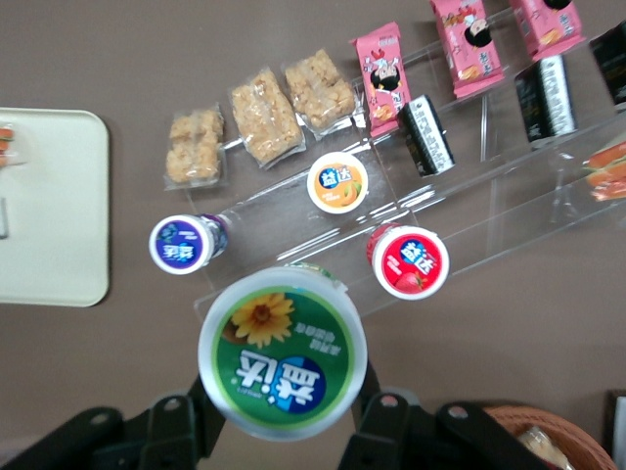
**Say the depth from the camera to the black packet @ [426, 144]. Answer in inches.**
14.1 inches

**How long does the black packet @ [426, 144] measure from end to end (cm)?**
7.2 centimeters

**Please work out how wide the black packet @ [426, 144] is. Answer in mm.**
36 millimeters

